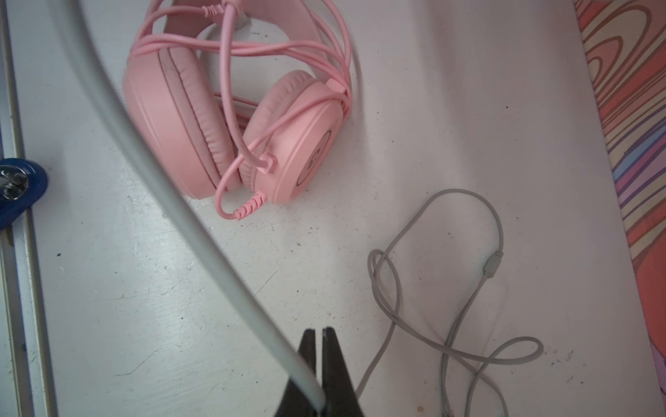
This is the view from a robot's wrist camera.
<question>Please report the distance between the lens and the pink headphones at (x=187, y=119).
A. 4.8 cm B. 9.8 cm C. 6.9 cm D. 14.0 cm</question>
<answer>D</answer>
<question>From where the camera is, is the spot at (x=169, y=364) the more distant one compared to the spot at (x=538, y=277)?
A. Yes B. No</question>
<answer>B</answer>
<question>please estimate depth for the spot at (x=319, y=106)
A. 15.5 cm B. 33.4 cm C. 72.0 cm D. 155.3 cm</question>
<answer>A</answer>
